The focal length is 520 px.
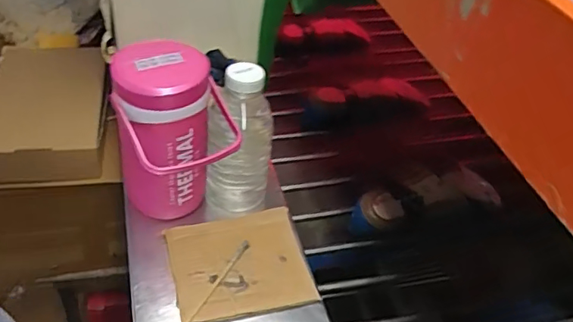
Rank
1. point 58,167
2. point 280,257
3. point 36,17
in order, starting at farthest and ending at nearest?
point 36,17 > point 58,167 > point 280,257

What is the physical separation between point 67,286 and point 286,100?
0.626 meters

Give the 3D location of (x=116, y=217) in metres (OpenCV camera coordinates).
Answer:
(-0.327, 0.108, 0.981)

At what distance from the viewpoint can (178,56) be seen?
63.0 cm

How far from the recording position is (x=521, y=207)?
90.1cm

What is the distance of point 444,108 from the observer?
3.573 ft

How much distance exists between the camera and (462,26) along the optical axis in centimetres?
38.0

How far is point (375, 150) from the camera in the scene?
1.032 meters

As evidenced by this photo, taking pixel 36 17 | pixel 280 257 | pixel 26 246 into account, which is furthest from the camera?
pixel 36 17

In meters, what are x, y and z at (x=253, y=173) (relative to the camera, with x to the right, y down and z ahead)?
(-0.048, 0.017, 0.750)

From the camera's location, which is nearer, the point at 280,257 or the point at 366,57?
the point at 280,257

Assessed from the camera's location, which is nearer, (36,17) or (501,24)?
(501,24)

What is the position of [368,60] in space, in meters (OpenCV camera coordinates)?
(0.188, -0.233, 1.226)

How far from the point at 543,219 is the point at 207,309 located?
24.84 inches

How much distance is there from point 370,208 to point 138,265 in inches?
13.64

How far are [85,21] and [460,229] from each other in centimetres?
92.3

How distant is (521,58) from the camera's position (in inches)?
13.35

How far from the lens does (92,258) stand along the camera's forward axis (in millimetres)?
1072

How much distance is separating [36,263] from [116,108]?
59.2cm

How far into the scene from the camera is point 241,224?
755 millimetres

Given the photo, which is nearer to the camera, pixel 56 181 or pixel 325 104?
pixel 56 181

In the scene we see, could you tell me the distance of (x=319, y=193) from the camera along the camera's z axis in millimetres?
933

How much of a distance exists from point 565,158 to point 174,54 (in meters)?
0.450
